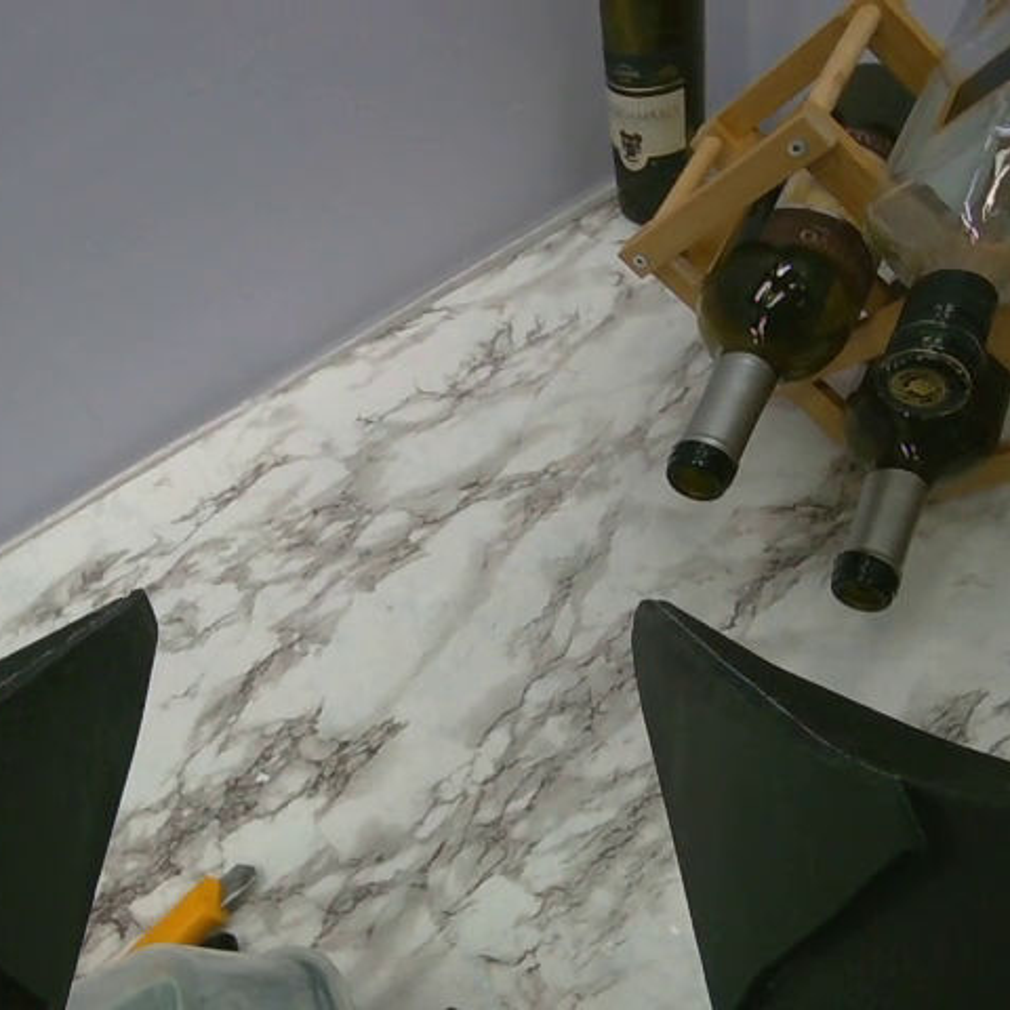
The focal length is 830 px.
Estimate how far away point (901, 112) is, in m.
0.434
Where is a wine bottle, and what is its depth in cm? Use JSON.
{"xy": [655, 36], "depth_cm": 58.6}
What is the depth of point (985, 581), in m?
0.453
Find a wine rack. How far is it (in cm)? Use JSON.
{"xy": [739, 163], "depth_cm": 37.5}
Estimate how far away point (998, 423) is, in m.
0.413
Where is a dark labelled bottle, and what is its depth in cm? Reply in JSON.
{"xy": [785, 295], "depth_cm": 38.3}
